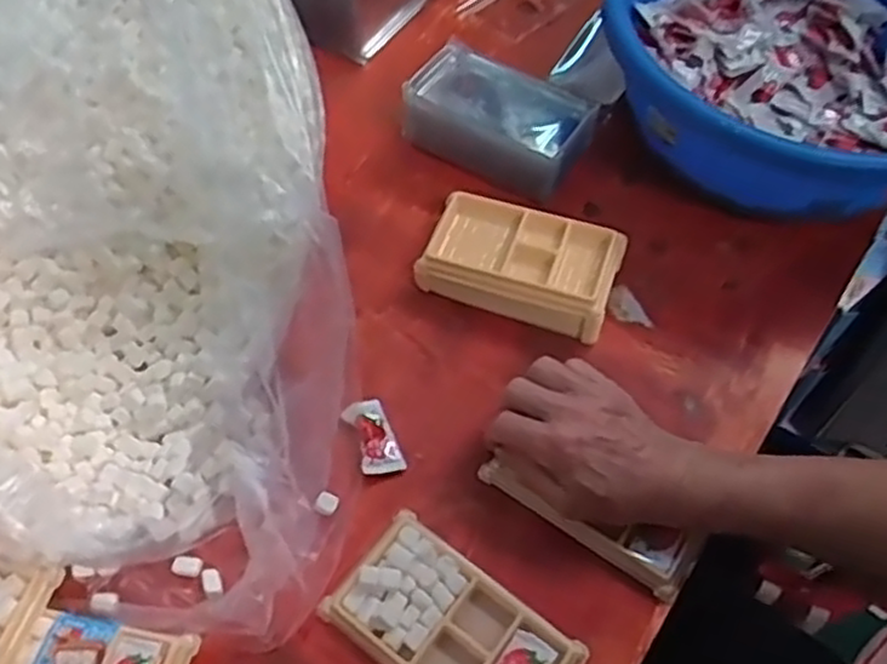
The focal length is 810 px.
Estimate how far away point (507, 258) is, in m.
0.58
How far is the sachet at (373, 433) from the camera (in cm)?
54.3
